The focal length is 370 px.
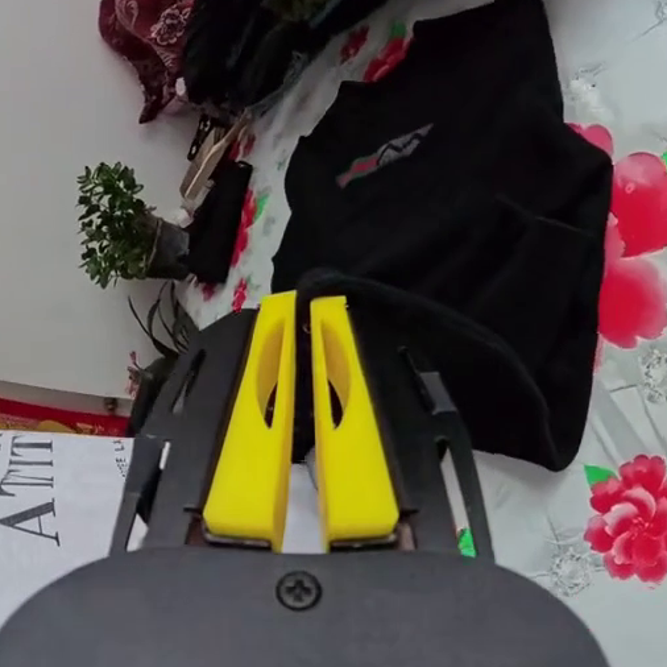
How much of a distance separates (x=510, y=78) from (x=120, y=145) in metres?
1.331

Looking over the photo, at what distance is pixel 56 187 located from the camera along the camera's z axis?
39.90 inches

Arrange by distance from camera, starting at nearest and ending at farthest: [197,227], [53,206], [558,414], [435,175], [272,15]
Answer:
[558,414]
[435,175]
[272,15]
[197,227]
[53,206]

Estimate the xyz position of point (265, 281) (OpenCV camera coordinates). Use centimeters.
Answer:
(-11.0, -8.5, 59.1)

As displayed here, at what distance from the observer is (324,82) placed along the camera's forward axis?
534 mm

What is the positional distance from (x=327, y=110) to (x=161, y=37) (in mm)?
776

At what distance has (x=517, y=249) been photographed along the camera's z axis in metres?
0.217

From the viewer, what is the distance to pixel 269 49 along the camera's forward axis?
584 mm

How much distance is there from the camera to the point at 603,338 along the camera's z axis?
18.5 cm

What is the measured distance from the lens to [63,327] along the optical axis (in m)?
1.181

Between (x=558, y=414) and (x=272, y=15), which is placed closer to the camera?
(x=558, y=414)

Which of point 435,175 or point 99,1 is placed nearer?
point 435,175

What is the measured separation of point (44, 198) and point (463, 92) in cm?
138.1

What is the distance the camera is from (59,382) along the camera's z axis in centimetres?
124.3

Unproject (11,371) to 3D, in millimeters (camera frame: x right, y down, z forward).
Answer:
(-1268, 179, 1114)

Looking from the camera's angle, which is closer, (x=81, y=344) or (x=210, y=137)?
(x=210, y=137)

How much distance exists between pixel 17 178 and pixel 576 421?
1.568 meters

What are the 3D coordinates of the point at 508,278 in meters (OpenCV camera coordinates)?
(0.109, -0.032, 0.216)

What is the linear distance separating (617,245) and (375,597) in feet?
0.745

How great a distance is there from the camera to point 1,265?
0.987 meters

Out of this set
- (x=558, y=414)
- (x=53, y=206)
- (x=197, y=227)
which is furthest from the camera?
(x=53, y=206)

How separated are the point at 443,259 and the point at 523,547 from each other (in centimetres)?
20.3

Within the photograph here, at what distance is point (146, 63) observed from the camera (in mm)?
987
